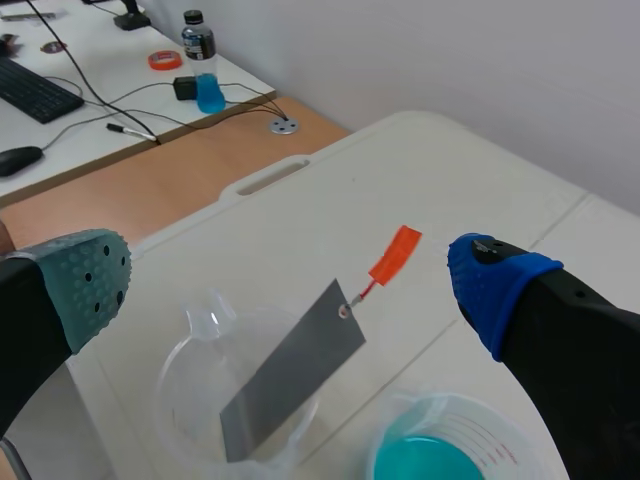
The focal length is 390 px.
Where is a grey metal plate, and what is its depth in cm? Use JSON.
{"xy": [289, 375], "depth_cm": 23.2}
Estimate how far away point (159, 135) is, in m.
0.892
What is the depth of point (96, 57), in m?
1.152
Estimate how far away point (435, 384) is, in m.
0.317
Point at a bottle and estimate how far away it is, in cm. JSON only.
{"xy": [200, 60], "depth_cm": 87.3}
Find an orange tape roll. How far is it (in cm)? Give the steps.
Position in the image: (165, 60)
Endpoints: (147, 60), (182, 60)
Size in pixels = 182 − 147 = 35 px
True size ≈ 10.3 cm
Depth = focal length × true size / size in pixels = 390 × 10.3 / 35 = 114.8 cm
